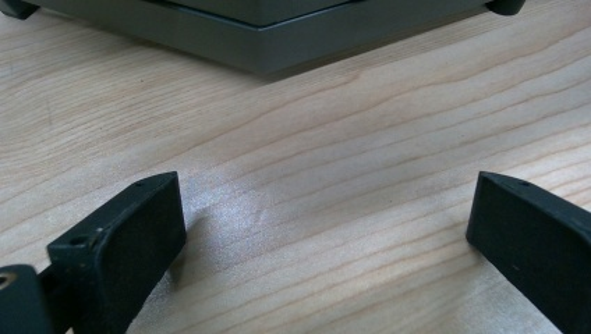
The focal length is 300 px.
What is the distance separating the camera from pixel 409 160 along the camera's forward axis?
0.136 m

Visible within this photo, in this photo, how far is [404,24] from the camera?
0.162 meters

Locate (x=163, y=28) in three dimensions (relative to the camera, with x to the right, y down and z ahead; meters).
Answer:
(-0.067, -0.070, 0.152)

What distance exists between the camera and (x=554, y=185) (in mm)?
130

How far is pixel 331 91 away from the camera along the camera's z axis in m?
0.156

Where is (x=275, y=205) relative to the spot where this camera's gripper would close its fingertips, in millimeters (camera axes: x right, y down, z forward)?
(-18, 9, 15)

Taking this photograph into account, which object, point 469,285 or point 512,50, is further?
point 512,50

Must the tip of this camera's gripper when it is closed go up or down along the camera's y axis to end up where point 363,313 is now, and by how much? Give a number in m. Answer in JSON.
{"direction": "down", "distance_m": 0.046}

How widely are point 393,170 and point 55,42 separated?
0.670 feet

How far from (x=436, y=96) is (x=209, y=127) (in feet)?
0.375

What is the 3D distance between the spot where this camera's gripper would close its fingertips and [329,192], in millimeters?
18

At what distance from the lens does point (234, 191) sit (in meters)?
0.132

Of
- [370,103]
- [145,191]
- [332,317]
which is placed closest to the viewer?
[145,191]

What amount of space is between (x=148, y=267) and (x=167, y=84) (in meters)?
0.113

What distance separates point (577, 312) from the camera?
2.59 inches

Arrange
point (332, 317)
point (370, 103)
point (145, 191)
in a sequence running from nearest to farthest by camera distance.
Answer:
1. point (145, 191)
2. point (332, 317)
3. point (370, 103)

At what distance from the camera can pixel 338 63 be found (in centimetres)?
16.4

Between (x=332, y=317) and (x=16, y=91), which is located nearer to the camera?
(x=332, y=317)

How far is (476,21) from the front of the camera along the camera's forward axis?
0.587 ft

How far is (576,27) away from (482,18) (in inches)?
1.98

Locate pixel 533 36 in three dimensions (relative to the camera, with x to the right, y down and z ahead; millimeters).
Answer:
(135, -75, 171)

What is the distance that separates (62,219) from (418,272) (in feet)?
0.485

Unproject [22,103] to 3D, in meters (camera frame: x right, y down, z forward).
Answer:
(-0.141, -0.033, 0.156)

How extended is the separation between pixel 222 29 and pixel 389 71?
8.8 cm

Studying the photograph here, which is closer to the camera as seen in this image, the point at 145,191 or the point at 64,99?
the point at 145,191

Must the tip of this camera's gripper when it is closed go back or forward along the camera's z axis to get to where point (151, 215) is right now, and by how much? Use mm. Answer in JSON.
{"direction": "back", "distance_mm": 37}

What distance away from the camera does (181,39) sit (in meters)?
0.153
